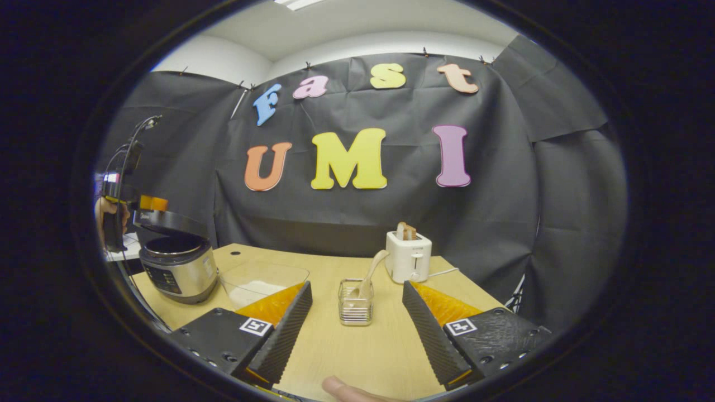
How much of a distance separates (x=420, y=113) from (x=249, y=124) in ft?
3.51

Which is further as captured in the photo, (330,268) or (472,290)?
(330,268)

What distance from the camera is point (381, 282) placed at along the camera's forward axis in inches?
21.97

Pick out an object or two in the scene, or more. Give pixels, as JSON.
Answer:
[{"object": "wire chopstick holder", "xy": [354, 302]}]

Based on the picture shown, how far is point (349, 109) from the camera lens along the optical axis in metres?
0.79

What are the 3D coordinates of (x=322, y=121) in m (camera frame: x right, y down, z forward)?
(-0.169, -0.571, 0.830)

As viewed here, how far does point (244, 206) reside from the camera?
921 mm

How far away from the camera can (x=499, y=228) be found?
24.80 inches

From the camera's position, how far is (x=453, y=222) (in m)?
0.71

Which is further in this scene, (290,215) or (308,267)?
(290,215)

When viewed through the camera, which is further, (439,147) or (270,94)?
(270,94)

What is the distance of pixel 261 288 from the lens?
0.44 m

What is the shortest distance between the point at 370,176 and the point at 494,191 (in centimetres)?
56.1

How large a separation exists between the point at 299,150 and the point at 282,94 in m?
0.58

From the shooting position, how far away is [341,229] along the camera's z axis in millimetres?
813

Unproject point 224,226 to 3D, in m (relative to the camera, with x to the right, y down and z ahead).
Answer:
(-0.850, 0.068, 0.985)

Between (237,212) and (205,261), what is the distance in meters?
0.70

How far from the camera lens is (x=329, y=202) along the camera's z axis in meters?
0.82
